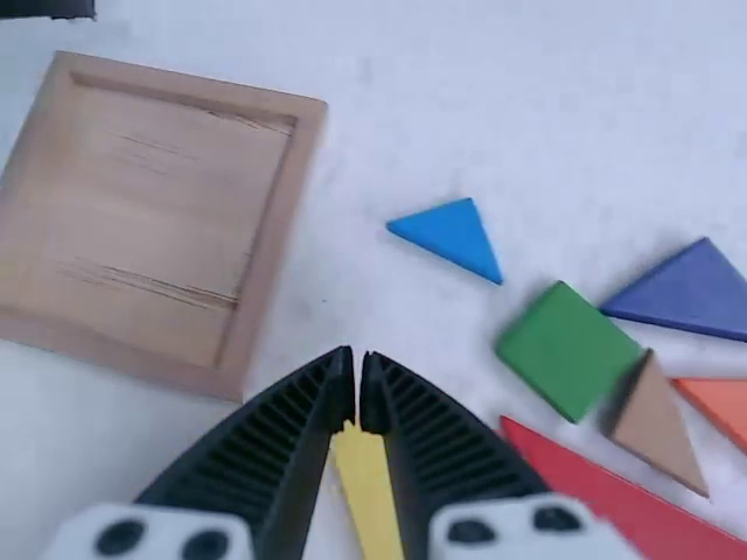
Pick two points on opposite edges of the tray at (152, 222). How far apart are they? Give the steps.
Physical size ≈ 12.1 cm
Edges: (101, 366), (185, 74)
Size in the image = √((185 - 101)² + (366 - 74)²) = 304 px
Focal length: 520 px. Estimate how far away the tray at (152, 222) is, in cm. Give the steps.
Depth = focal length × physical size / size in the image = 520 × 12.1 / 304 = 20.7 cm
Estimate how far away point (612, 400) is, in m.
0.184
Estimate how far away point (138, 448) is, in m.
0.191
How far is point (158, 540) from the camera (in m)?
0.070
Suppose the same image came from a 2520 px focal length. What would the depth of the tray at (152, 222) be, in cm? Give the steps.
Depth = focal length × physical size / size in the image = 2520 × 12.1 / 304 = 100.3 cm
